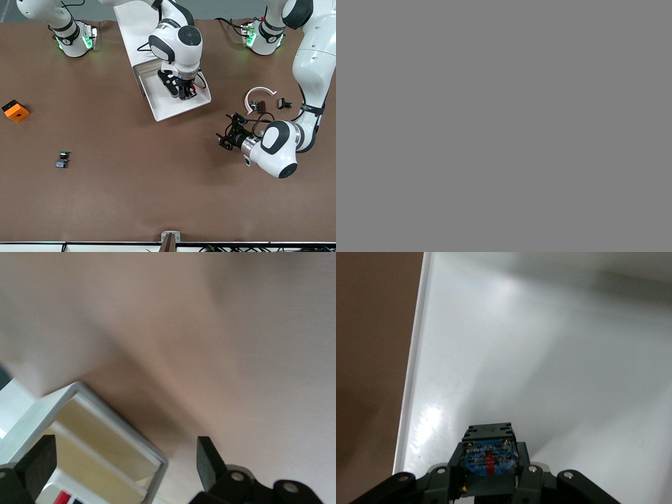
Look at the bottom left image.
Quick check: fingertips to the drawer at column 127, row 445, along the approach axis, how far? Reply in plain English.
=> The approach-axis offset between the TCP and the drawer at column 127, row 445 is 14.7 inches.
